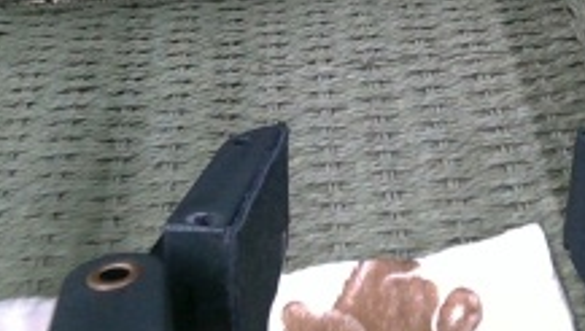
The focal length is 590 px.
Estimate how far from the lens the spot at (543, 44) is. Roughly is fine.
approx. 301 millimetres
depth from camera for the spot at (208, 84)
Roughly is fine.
approx. 309 millimetres
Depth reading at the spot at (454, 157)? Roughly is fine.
approx. 273 millimetres
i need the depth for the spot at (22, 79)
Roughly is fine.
approx. 320 millimetres
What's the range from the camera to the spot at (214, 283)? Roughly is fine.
approx. 72 millimetres
